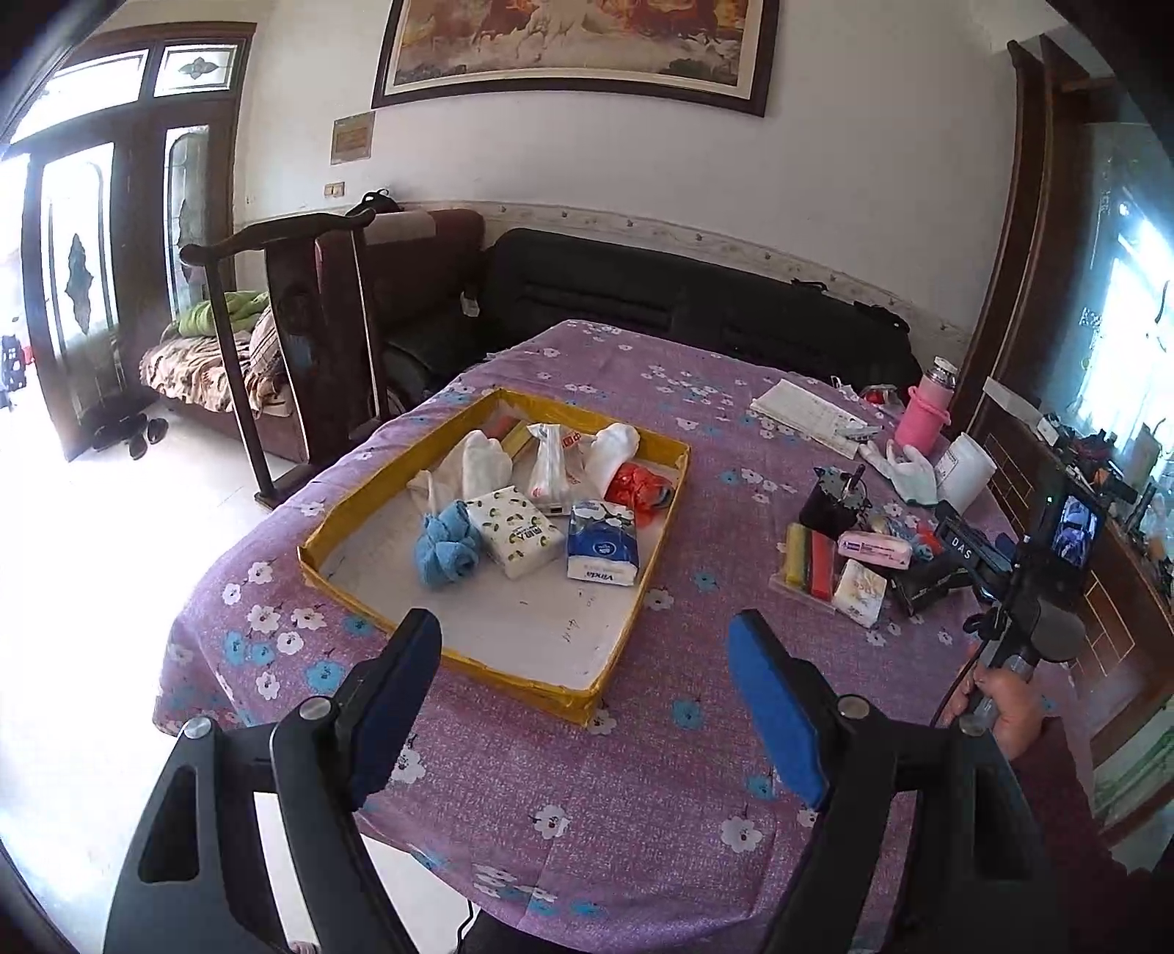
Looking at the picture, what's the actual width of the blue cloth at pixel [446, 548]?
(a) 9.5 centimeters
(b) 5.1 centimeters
(b)
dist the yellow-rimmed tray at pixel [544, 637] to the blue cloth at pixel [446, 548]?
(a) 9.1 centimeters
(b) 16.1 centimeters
(a)
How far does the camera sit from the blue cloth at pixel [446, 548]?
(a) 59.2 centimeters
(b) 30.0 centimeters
(b)
